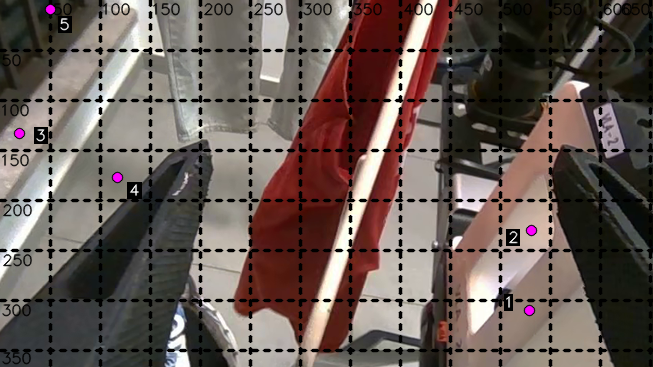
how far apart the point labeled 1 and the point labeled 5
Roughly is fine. 1.4 m
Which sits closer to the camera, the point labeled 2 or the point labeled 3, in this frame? the point labeled 2
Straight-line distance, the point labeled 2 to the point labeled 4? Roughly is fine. 1.3 m
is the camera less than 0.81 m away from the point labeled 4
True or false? false
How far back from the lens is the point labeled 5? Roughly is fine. 1.3 m
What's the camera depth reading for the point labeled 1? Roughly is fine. 0.3 m
